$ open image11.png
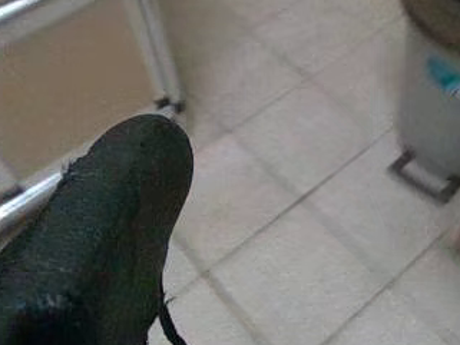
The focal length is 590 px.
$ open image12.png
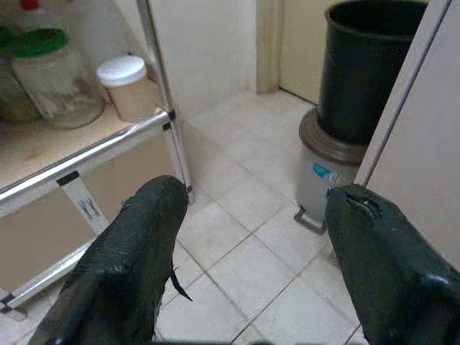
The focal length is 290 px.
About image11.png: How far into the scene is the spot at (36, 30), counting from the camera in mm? ~730 millimetres
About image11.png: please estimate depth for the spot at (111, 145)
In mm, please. ~86 millimetres
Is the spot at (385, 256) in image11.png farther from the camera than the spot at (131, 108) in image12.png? yes
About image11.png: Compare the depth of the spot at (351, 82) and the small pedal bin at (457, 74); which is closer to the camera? the small pedal bin at (457, 74)
